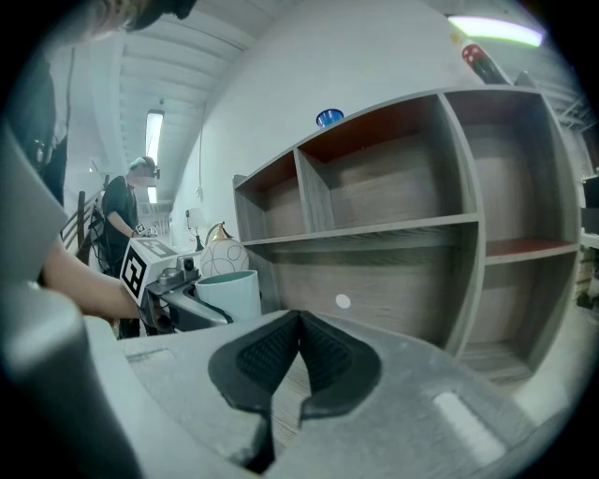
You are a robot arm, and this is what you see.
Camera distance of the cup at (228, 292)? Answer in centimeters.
13.8cm

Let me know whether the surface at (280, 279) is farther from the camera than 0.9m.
no

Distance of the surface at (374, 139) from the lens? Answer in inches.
10.9in

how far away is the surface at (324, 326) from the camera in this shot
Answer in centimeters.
8.0cm

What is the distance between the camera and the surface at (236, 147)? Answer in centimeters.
72.1cm

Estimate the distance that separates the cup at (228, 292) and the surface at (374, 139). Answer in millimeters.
419mm

